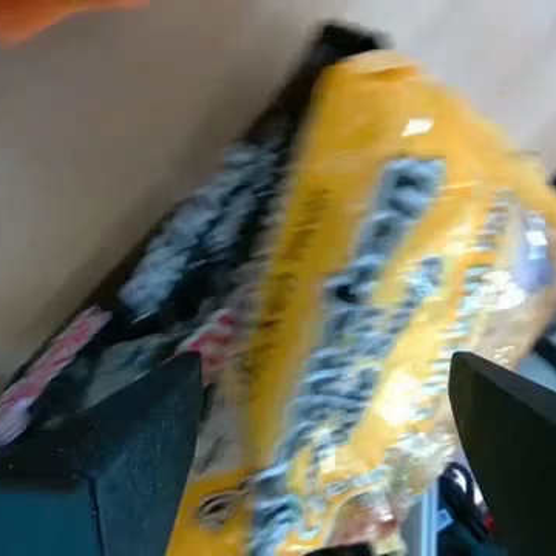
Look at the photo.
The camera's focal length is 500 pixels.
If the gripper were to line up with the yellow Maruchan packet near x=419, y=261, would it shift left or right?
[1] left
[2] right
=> [2] right
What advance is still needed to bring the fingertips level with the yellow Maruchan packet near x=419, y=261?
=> 7 mm.
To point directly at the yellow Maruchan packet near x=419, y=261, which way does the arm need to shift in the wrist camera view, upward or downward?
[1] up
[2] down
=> [1] up
